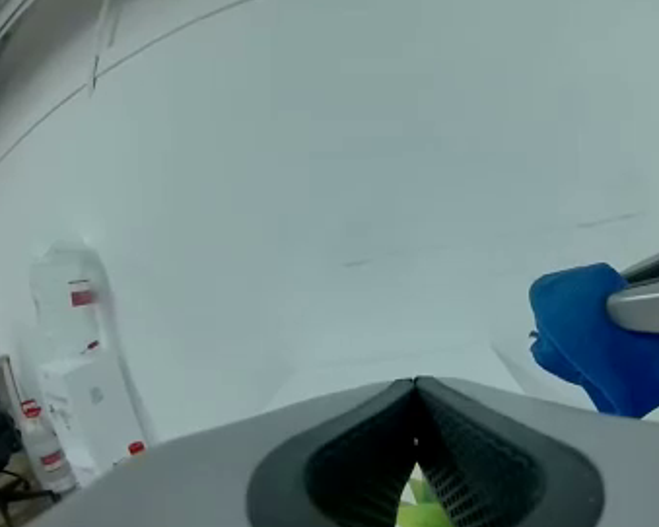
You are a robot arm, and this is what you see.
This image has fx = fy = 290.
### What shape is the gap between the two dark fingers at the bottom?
It is roughly an upside-down V, narrow at the top and wider below.

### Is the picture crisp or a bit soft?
A bit soft and blurry

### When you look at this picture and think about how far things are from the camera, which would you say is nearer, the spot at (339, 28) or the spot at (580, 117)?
the spot at (580, 117)

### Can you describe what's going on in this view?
A dark, ridged pair of gripper fingers sits at the bottom edge, with a bit of bright green showing between them. Most of the view is a broad, pale, nearly blank surface. A blue item held by a grey, metallic-looking tip is at the right, and white items with red details, including a bottle, are at the lower left.

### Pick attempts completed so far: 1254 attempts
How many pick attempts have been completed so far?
1254 attempts

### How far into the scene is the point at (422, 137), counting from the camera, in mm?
779 millimetres

